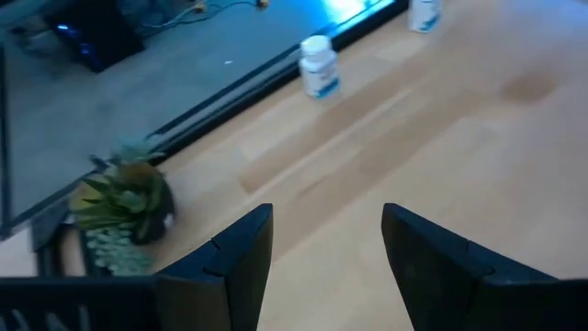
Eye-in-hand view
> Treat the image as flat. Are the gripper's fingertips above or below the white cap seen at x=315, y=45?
below
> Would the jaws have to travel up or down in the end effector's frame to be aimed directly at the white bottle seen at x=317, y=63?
up
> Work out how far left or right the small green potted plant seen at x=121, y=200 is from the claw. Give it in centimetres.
18.6 cm to the left
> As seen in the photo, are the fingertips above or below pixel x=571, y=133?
below
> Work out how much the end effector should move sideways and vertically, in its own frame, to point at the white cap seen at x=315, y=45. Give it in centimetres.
1.5 cm to the right, 7.5 cm up
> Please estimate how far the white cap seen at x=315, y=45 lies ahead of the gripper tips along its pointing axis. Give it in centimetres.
35.3 cm
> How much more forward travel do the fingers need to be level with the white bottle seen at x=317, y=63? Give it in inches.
13.8 in
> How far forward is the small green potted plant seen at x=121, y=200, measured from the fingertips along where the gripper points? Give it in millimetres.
170 mm
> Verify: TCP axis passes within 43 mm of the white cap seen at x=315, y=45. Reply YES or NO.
NO
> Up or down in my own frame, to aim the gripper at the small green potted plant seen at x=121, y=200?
down
